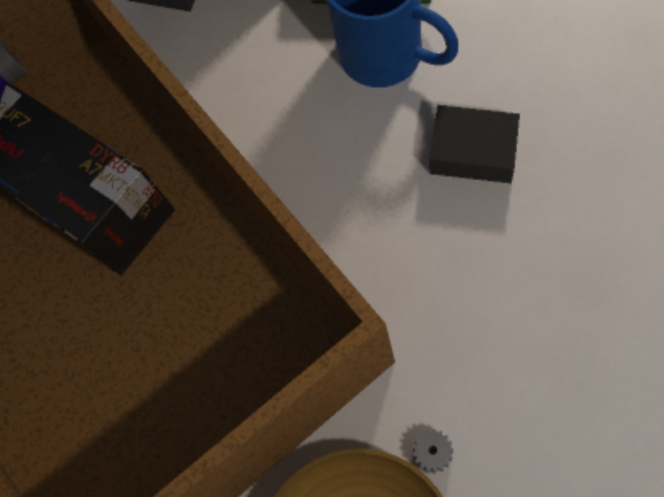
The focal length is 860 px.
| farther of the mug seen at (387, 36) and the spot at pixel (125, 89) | spot at pixel (125, 89) |
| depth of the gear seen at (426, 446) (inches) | 23.2 |
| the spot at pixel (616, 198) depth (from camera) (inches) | 25.5 |
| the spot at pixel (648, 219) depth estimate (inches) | 25.2 |
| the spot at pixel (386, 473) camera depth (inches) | 23.3 |
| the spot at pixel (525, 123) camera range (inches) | 26.6 |
